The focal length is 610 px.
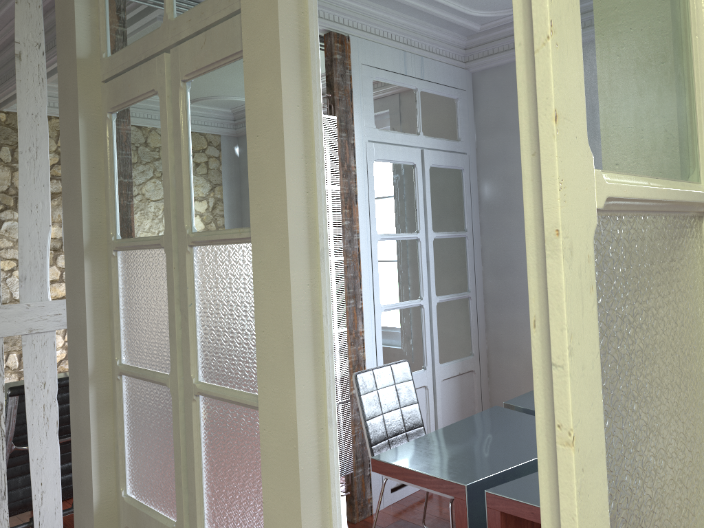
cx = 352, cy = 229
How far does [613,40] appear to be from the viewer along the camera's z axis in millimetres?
591

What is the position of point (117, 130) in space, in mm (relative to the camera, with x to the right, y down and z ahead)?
(-811, -345, 2108)

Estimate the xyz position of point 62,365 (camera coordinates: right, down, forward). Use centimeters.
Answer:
(-245, 115, 517)

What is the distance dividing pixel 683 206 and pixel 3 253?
5263 millimetres

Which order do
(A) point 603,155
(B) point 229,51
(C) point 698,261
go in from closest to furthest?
(A) point 603,155 → (C) point 698,261 → (B) point 229,51

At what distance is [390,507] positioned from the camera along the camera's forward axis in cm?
360

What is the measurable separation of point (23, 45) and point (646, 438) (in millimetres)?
2563

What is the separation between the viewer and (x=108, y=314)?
7.03ft

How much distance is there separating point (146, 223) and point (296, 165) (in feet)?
2.75

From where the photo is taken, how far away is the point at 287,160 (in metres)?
1.33

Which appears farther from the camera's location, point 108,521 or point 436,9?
point 436,9

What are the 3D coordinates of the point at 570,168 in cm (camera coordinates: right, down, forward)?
(17, -5, 47)

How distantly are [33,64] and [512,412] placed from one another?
2.72 meters

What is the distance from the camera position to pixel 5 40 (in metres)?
3.98

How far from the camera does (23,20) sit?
239 cm

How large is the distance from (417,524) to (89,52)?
2.86 m

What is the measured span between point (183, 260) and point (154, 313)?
27cm

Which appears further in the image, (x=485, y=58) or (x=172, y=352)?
(x=485, y=58)

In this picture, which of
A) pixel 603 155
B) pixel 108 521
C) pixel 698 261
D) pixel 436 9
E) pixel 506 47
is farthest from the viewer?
pixel 506 47

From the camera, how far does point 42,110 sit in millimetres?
2429

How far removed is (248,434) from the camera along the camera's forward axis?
160 centimetres

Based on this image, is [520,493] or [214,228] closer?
[214,228]

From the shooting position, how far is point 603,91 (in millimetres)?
568
